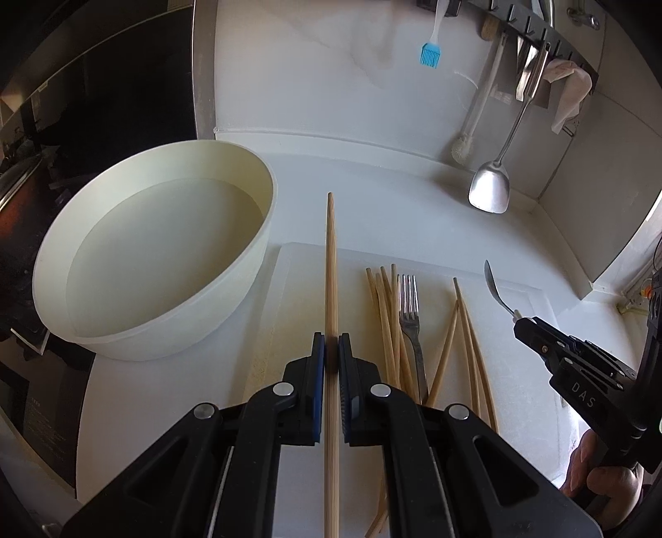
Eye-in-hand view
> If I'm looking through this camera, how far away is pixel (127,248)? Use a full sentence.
Pixel (127,248) lies at roughly 21.6 cm from the camera.
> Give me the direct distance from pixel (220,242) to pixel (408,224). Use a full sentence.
The 3D distance between pixel (220,242) and pixel (408,224) comes to 24.3 cm.
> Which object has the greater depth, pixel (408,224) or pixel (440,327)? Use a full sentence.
As for pixel (408,224) and pixel (440,327), the farther away is pixel (408,224).
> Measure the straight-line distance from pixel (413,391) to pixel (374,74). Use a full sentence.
The 3D distance between pixel (413,391) and pixel (374,74) comes to 44.6 cm.
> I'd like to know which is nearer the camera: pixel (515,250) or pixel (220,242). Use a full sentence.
Of pixel (515,250) and pixel (220,242), the shallower in depth is pixel (220,242).
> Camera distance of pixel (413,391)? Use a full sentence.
From where the picture was taken, pixel (413,391) is about 18.1 cm away.
